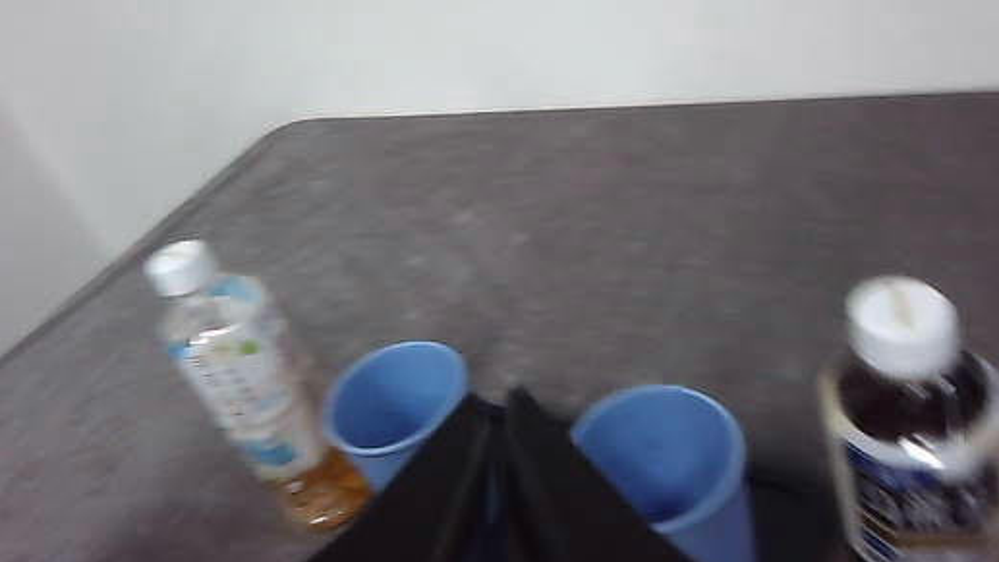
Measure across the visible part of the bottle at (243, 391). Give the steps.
Actual size ≈ 6.2 cm
Edges: (211, 413), (303, 352)
Apparent size = √((303 - 211)² + (413 - 352)²) = 110 px
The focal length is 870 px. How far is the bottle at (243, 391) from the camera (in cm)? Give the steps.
Distance from the camera = focal length · actual size / apparent size = 870 · 6.2 / 110 = 49.0 cm
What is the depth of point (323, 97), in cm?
109.4
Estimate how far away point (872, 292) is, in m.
0.307
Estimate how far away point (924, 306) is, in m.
0.296
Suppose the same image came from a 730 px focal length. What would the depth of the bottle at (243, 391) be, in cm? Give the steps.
Distance from the camera = focal length · actual size / apparent size = 730 · 6.2 / 110 = 41.1 cm
